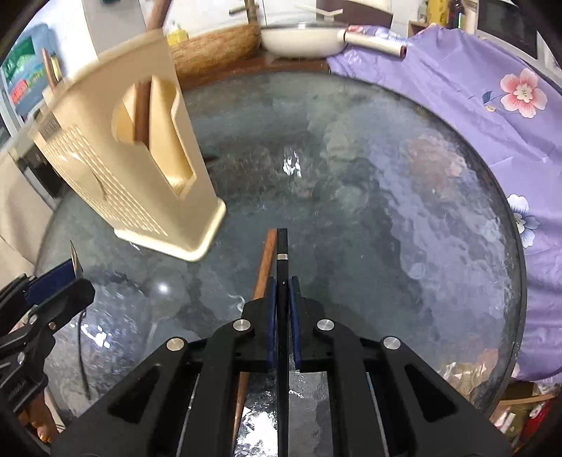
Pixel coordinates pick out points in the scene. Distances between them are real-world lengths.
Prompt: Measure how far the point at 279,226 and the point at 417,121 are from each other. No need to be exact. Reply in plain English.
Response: I'd say 279 mm.

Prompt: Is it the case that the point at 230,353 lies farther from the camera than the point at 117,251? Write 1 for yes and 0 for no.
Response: 0

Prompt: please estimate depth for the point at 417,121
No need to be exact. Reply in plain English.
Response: I'd say 257 mm.

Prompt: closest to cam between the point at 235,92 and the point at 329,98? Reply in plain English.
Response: I'd say the point at 329,98.

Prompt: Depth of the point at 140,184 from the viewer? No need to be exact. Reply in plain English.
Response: It's about 99 mm away.

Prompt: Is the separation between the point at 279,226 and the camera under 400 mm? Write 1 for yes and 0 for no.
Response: 1

